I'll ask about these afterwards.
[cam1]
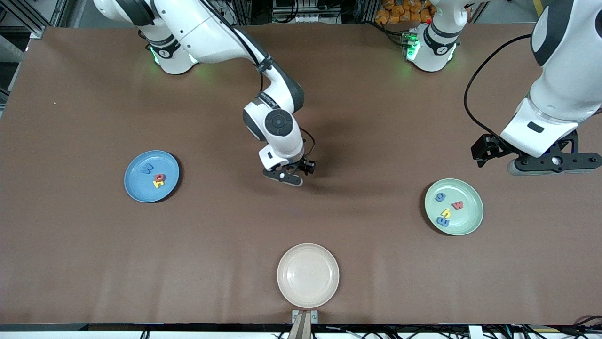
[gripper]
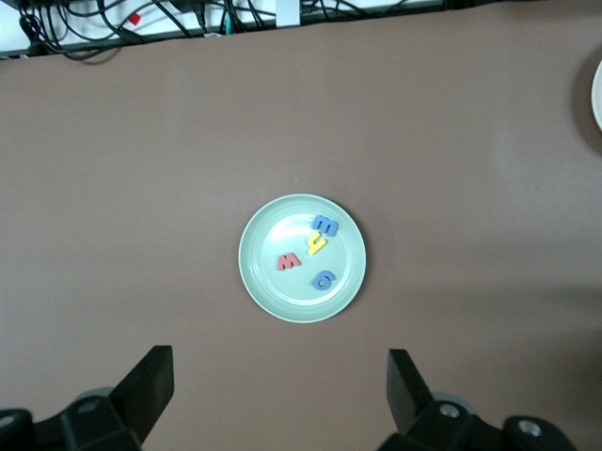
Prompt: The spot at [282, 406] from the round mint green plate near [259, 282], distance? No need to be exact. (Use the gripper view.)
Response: 8 in.

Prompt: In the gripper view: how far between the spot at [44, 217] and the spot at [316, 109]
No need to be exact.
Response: 21 in.

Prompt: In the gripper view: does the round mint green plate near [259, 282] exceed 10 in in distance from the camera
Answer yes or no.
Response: Yes.

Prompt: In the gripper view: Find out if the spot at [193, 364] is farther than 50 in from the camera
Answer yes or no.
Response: No.

